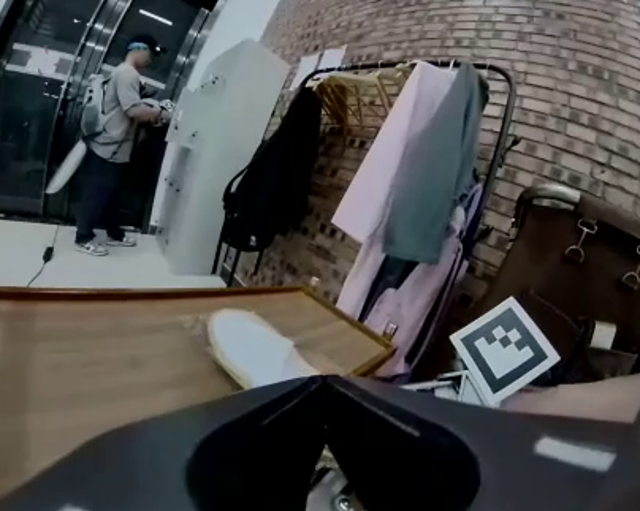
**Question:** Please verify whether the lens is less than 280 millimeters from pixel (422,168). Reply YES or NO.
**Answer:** NO

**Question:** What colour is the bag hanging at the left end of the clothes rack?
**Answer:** The bag hanging there is black.

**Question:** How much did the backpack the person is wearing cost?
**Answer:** I can't tell the backpack's price from a photo.

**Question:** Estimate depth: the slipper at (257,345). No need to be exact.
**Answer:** 309 millimeters

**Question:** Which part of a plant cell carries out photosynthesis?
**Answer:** The chloroplast

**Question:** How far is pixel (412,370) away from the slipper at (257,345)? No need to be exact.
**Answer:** 425 millimeters

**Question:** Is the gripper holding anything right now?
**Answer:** Nothing that I can see

